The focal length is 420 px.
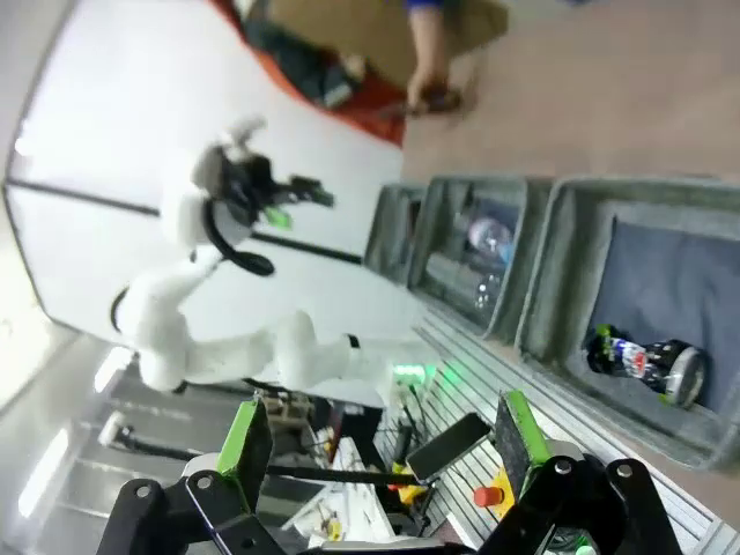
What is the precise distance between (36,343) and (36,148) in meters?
1.324

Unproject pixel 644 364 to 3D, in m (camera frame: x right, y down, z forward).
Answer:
(0.249, 0.072, 0.323)

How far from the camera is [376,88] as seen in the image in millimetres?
1318

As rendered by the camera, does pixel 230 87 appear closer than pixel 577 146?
No

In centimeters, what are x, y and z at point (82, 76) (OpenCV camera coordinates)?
(-105.4, -76.3, 114.6)

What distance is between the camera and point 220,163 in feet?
1.962

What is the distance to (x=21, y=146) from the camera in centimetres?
113.5

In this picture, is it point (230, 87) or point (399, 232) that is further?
point (230, 87)

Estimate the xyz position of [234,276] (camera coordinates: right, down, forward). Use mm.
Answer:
(-510, -32, 1518)

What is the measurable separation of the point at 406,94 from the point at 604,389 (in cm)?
121.1

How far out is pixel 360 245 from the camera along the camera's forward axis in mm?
1554

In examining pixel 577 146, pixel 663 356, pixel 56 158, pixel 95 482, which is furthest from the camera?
pixel 95 482

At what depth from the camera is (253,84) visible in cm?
131.0

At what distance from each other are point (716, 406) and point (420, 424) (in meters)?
0.794

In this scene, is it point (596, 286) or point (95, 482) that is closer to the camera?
point (596, 286)

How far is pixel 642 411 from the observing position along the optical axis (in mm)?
348

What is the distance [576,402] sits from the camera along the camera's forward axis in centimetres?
35.4

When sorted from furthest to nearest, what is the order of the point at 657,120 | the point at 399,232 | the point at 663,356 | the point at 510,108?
the point at 399,232, the point at 510,108, the point at 657,120, the point at 663,356

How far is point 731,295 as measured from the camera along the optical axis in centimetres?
27.7

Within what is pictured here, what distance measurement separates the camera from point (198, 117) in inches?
51.33

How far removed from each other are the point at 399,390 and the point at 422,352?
114mm

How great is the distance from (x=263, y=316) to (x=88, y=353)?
2138 millimetres

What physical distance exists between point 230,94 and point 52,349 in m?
1.979
